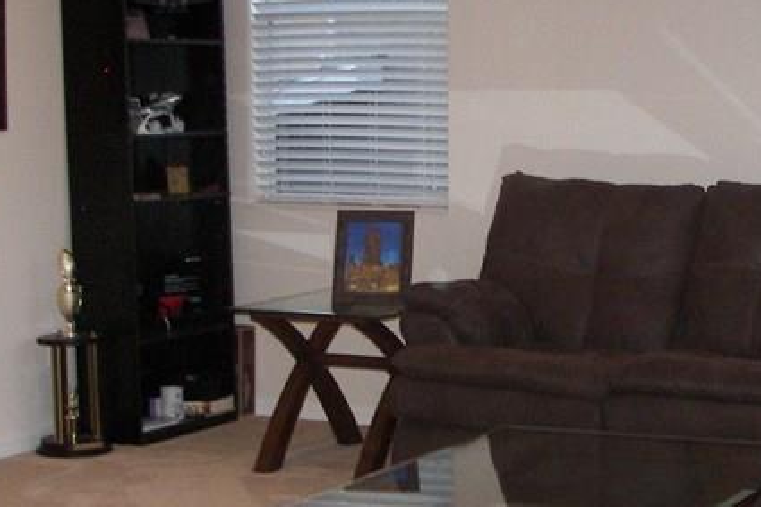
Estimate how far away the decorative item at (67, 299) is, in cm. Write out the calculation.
Opposite edges: (68, 248), (68, 338)
Actual span ≈ 33.4 cm
Apparent span = 338 − 248 = 90 px
Focal length ≈ 1900 px
Depth = focal length × actual span ÷ apparent span = 1900 × 33.4 ÷ 90 = 705.1 cm
